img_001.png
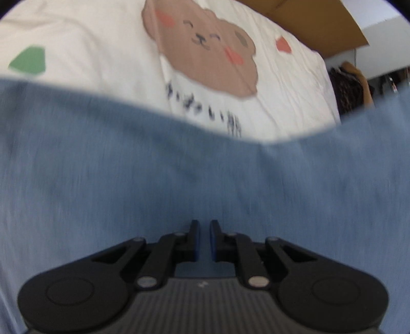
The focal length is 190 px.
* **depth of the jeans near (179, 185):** 14.7 centimeters
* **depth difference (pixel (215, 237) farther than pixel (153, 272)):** 4.1 centimeters
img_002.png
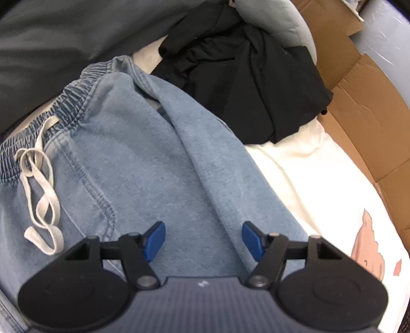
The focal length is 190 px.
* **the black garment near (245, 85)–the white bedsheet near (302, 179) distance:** 16.7 centimeters
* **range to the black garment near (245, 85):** 23.7 centimeters
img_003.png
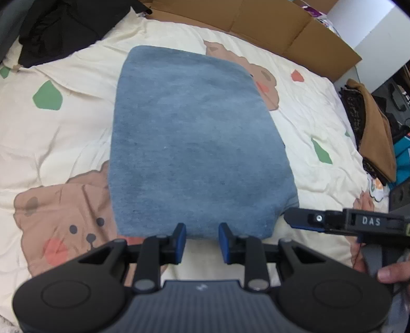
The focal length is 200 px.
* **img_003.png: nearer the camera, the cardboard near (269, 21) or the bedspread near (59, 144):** the bedspread
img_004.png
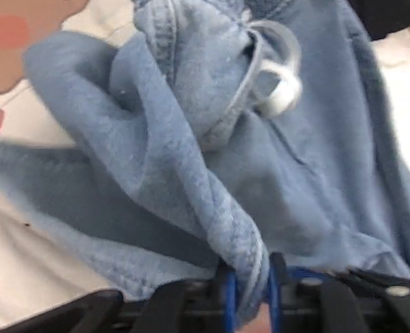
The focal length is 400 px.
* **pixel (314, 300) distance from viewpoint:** 9.8 centimeters
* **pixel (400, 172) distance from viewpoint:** 39.3 centimeters
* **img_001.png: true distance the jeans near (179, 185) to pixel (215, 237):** 5.8 centimeters
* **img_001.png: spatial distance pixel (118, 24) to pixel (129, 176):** 17.9 centimeters
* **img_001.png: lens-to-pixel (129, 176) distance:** 12.9 centimeters
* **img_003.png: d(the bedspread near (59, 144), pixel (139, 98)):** 13.4 centimeters
